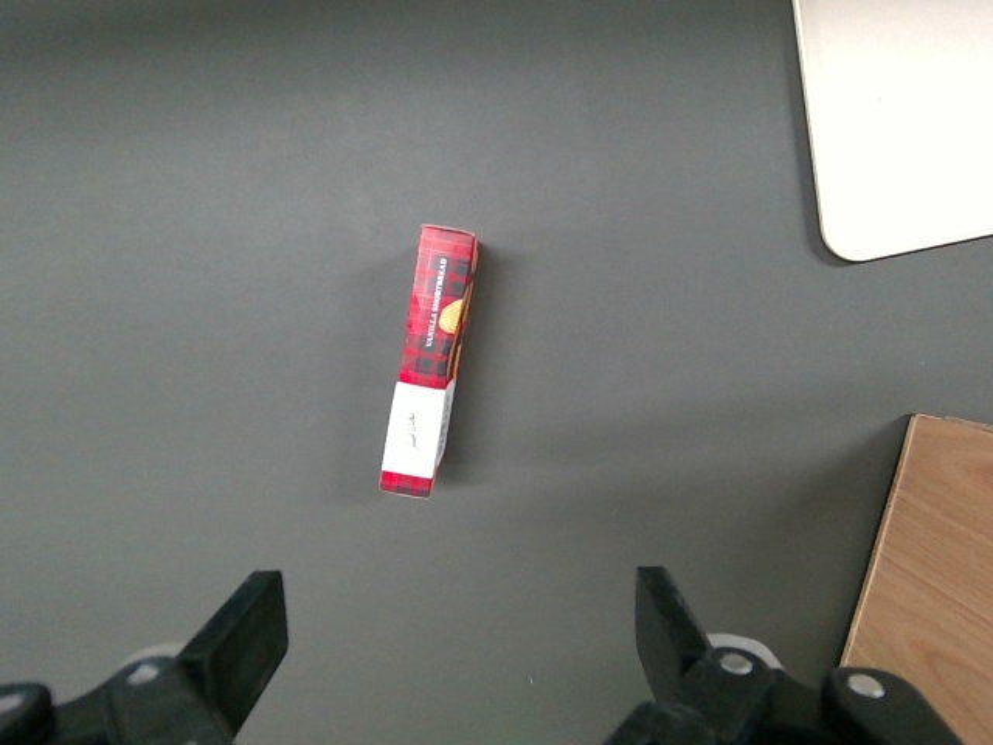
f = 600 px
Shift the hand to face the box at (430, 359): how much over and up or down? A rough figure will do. The move is 4 cm left and 2 cm up.
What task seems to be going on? Probably picking up a cookie box
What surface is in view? A plain grey surface
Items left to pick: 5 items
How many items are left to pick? 5 items
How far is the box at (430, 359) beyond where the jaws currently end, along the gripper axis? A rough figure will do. About 31 cm, forward only.
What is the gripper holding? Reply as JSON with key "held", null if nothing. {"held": null}
